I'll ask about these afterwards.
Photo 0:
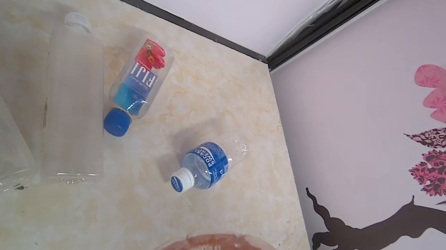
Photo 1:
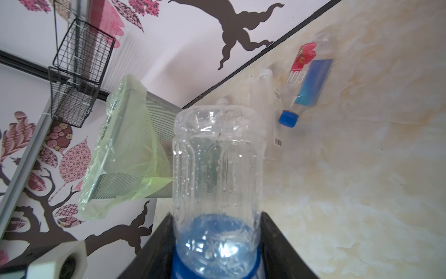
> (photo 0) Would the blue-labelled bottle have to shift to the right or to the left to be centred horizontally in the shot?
right
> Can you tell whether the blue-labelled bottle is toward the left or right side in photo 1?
right
